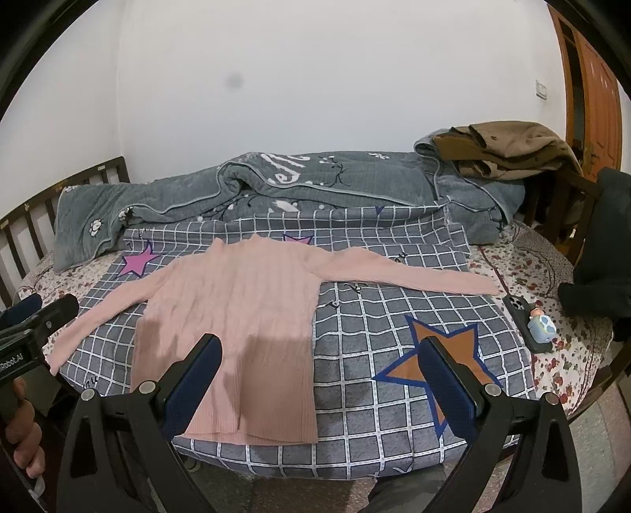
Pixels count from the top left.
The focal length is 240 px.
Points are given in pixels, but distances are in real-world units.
<question>how far apart point 382,185 and point 316,240</question>
<answer>Best guess: 253mm.</answer>
<question>From the viewpoint of this shot, is point 211,278 under 860mm away? Reply YES or NO.</question>
<answer>YES</answer>
<question>Say the depth of point 314,312.</question>
<answer>402mm or so.</answer>
<question>need distance point 211,278 to point 314,312</question>
<answer>I get 250mm.</answer>
<question>For this image, determine the depth of point 205,95.</question>
<answer>I'd estimate 799mm.</answer>
<question>How much distance separates the camera from point 220,93?</question>
<answer>I'd estimate 800mm.</answer>
<question>Estimate the distance between the camera and point 316,240.</question>
<answer>It's 633mm away.</answer>
<question>Compute the depth of point 492,419 in camera coordinates.</question>
<answer>Roughly 48mm from the viewpoint.</answer>
